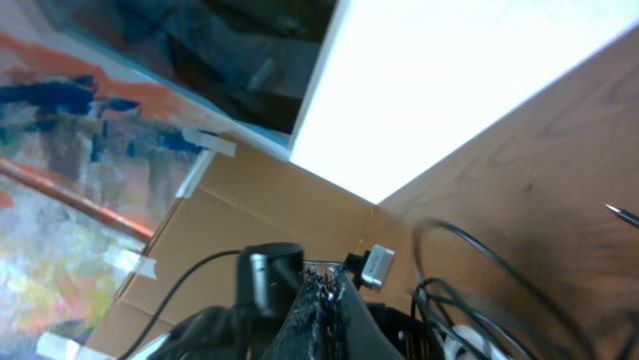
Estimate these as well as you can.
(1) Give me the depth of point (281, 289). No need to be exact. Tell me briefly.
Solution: Around 30 cm.
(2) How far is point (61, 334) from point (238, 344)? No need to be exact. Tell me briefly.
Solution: ~85 cm
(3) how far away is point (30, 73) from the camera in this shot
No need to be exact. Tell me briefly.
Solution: About 102 cm from the camera.
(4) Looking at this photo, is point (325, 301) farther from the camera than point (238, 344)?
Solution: Nope.
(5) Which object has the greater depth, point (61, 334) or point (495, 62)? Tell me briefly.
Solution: Point (61, 334) is deeper.
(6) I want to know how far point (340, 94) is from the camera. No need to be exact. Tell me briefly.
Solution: Maybe 75 cm.
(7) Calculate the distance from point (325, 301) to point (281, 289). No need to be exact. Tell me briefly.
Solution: Roughly 24 cm.
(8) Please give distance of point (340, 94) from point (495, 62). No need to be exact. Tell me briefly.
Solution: Somewhere around 33 cm.
